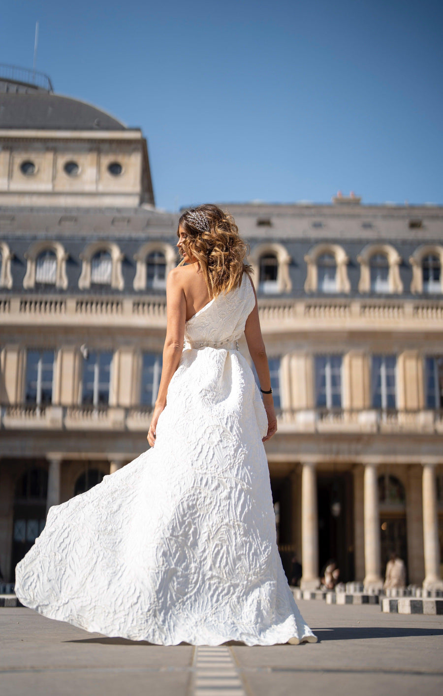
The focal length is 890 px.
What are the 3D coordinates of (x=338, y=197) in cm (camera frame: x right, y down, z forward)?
(573, -733, 4356)

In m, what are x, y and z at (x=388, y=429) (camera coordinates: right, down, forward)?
(5.52, 2.68, 29.47)

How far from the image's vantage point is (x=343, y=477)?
32656 millimetres

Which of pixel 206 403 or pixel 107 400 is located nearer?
pixel 206 403

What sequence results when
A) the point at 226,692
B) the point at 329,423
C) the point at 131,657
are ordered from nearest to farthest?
the point at 226,692
the point at 131,657
the point at 329,423

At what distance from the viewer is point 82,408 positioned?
3002cm

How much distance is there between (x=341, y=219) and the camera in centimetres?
3531

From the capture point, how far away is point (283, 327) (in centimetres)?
3031

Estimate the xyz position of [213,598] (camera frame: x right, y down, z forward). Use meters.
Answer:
(-0.05, 1.43, 5.09)

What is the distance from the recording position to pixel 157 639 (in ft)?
16.0

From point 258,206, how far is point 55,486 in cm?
1520

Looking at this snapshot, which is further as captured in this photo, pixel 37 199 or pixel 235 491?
pixel 37 199

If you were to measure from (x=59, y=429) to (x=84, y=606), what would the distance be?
81.2 ft

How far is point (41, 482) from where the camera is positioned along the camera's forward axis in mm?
32250

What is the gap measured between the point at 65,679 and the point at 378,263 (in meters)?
30.0

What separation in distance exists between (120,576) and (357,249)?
2829cm

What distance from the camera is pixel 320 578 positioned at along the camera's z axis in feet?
110

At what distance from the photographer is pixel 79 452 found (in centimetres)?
2953

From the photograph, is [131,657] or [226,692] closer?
[226,692]

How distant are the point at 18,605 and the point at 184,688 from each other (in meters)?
9.39

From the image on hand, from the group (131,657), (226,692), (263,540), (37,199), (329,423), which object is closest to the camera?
(226,692)

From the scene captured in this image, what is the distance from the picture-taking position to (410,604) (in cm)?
1043

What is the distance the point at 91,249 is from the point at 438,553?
16.1 m
